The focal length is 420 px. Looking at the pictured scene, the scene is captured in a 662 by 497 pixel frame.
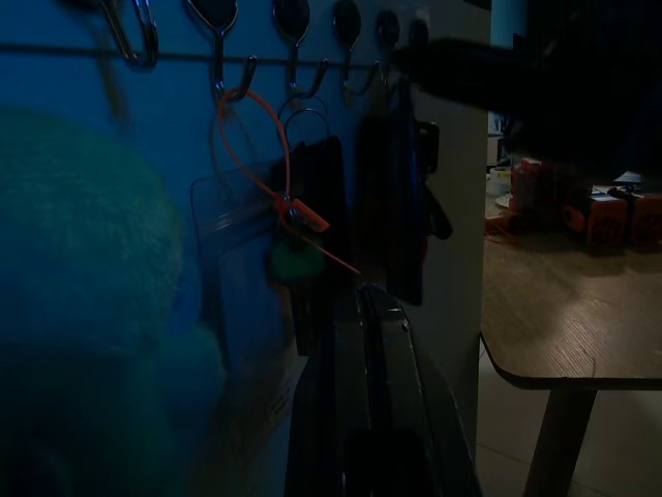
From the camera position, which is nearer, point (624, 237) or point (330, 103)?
point (330, 103)

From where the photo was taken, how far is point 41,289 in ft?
0.221

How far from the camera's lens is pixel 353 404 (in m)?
0.071

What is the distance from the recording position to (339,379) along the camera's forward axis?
7.5 cm

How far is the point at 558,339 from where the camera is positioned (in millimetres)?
456

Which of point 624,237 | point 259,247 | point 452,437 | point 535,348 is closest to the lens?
point 452,437

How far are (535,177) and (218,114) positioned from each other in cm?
79.6

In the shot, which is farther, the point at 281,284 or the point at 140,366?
the point at 281,284

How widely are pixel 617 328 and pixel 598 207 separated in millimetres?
282

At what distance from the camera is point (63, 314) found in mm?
69

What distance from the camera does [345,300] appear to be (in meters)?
0.092

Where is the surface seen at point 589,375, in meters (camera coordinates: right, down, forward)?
(0.249, 0.120, 0.395)

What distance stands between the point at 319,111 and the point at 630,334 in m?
0.453

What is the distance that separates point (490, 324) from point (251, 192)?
1.376 ft

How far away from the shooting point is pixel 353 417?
6.9cm

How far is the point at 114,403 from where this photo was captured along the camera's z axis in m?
0.078

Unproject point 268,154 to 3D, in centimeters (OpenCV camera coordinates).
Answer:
(-2.5, -3.8, 16.6)

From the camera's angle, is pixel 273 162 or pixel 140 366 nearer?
pixel 140 366

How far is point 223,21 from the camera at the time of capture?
13.2cm

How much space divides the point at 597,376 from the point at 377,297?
405 mm

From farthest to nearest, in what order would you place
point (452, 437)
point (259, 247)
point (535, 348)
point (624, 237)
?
point (624, 237) > point (535, 348) > point (259, 247) > point (452, 437)

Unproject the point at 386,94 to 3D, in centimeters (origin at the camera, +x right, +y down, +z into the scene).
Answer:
(3.2, -8.9, 23.7)

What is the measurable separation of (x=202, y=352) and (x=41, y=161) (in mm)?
53
